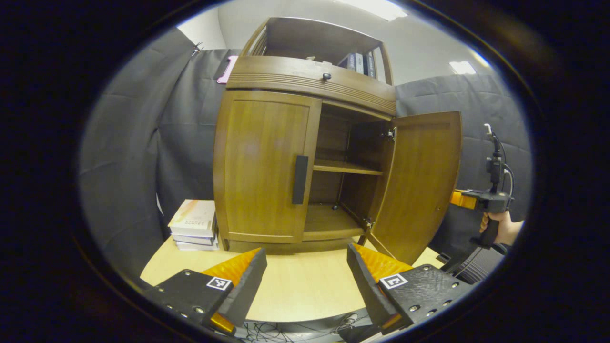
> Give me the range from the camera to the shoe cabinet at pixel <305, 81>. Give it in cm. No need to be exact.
Depth: 39 centimetres.
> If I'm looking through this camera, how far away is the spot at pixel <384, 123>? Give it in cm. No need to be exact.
The depth is 52 centimetres.
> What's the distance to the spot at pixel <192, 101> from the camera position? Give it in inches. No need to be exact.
It's 26 inches away.
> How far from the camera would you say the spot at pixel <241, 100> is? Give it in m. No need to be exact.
The depth is 0.36 metres.
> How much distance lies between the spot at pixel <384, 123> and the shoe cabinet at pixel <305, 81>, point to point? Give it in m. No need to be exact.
Approximately 0.36 metres.
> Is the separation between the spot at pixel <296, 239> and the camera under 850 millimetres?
Yes
